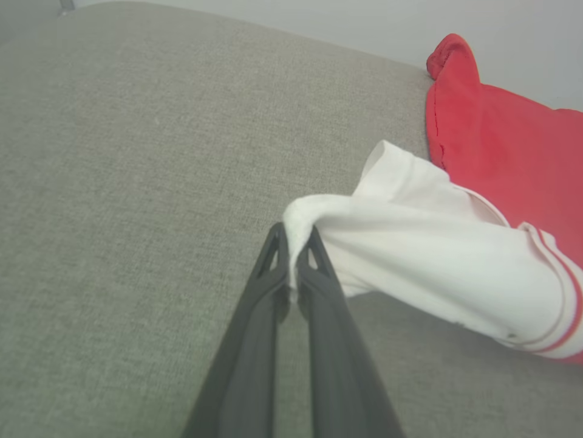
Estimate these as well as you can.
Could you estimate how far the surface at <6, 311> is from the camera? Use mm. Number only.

140

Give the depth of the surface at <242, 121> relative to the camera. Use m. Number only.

0.230

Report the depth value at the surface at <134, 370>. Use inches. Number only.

5.3

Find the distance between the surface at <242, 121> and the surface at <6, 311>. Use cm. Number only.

17.6

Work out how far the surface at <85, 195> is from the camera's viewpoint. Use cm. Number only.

17.7

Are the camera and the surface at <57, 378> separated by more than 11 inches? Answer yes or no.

no

